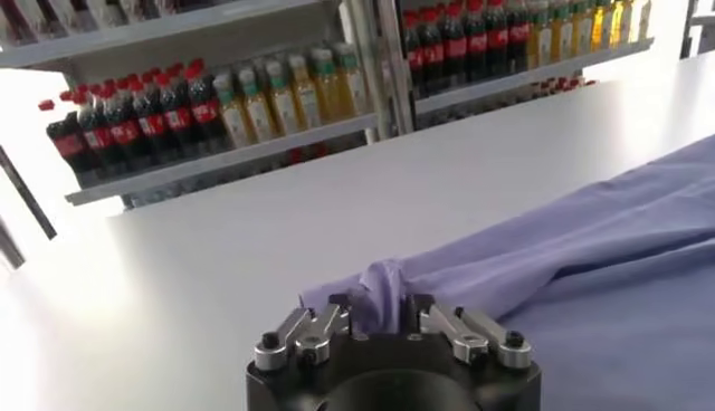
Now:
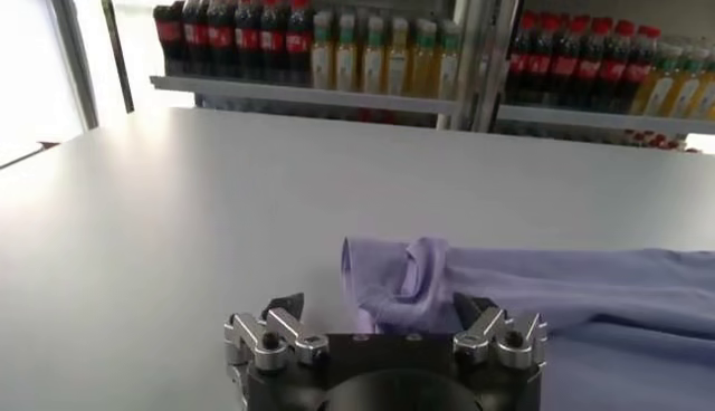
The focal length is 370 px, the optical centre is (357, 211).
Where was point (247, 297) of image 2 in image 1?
[228, 397]
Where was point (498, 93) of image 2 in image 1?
[409, 91]
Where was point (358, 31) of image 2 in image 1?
[260, 81]
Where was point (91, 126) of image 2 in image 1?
[16, 265]
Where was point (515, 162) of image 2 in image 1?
[446, 151]
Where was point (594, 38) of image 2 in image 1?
[473, 15]
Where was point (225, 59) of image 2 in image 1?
[137, 152]
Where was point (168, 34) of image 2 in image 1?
[69, 148]
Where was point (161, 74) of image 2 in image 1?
[76, 190]
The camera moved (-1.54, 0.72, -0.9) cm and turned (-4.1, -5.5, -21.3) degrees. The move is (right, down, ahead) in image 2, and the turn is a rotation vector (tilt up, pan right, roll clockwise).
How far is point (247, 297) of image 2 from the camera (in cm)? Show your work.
Match in image 1: (228, 397)
Lens distortion: small
Without the rotation = (228, 397) rotated by (4.1, 5.5, 21.3) degrees = (219, 311)
Disparity in x = 219 - 247 = -28 px
Pixels from centre = 219 - 357 = -138 px
Depth = (focal length * move right - pixels from centre * move ahead) / disparity = (370 * (-1.54) - (-138) * (-0.9)) / (-28) = (-569.8 - 124.2) / (-28) = -694 / (-28) = 24.8 cm
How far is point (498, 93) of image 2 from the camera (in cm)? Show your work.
Match in image 1: (409, 91)
Lens distortion: small
Without the rotation = (409, 91) rotated by (4.1, 5.5, 21.3) degrees = (494, 94)
Disparity in x = 494 - 498 = -4 px, too small to triangulate
Depth by eye: about 94.8 cm
